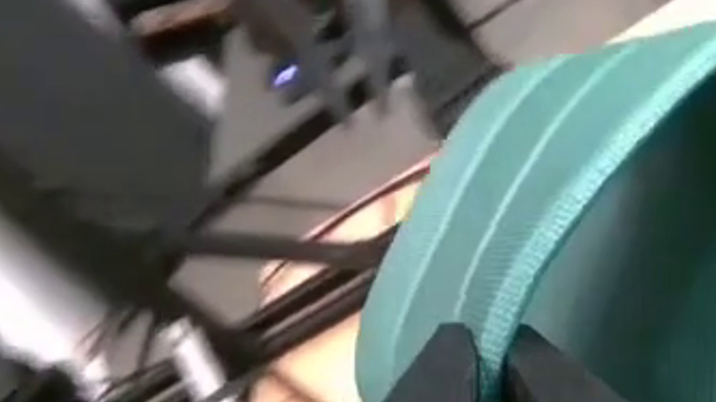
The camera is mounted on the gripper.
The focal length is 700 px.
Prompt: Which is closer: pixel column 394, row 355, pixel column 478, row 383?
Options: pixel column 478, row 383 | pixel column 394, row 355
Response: pixel column 478, row 383

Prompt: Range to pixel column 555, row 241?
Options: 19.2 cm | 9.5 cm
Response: 9.5 cm

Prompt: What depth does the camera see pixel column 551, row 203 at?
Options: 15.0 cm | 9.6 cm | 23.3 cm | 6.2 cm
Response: 9.6 cm

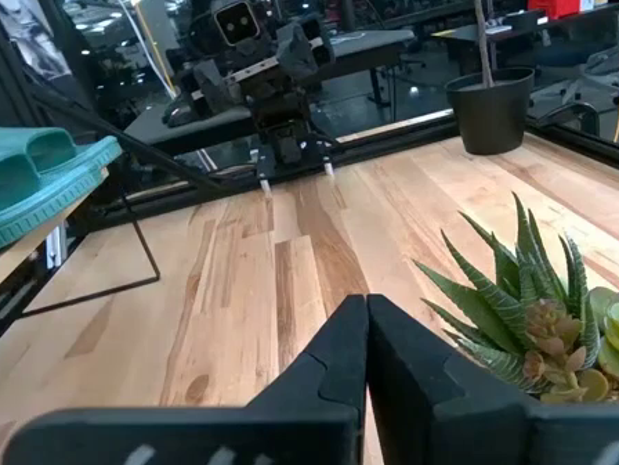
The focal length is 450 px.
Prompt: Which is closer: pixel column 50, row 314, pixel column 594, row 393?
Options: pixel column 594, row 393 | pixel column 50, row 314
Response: pixel column 594, row 393

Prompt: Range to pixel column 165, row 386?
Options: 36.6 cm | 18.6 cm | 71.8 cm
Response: 36.6 cm

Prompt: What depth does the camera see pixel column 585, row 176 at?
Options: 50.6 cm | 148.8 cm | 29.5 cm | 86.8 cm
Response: 50.6 cm

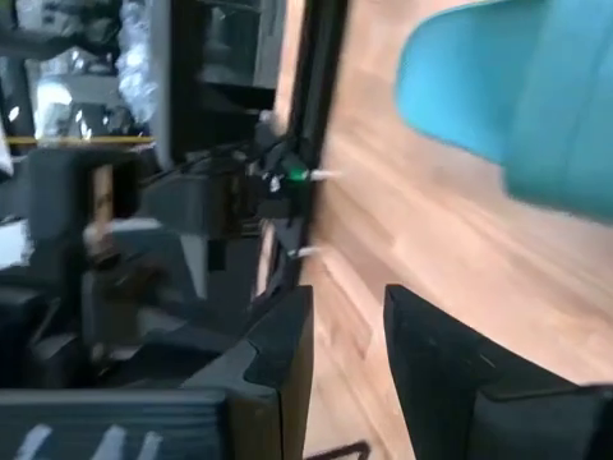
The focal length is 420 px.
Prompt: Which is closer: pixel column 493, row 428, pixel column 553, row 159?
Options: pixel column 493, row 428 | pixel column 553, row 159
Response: pixel column 493, row 428

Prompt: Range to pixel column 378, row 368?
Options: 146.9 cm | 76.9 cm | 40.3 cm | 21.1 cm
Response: 40.3 cm

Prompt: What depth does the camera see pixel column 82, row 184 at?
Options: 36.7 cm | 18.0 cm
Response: 18.0 cm

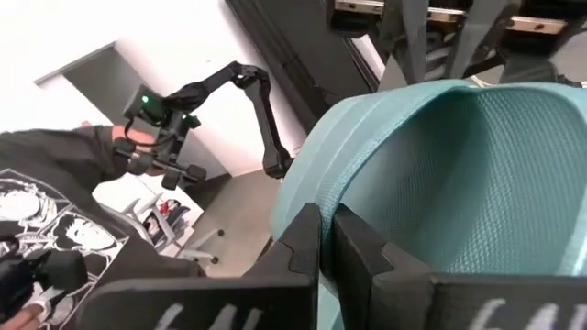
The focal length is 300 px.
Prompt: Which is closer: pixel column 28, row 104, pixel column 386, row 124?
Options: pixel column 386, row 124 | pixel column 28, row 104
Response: pixel column 386, row 124

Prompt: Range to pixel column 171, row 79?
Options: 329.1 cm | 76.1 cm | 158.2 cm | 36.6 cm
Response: 329.1 cm

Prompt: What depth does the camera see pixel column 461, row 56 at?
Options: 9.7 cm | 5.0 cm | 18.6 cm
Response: 18.6 cm

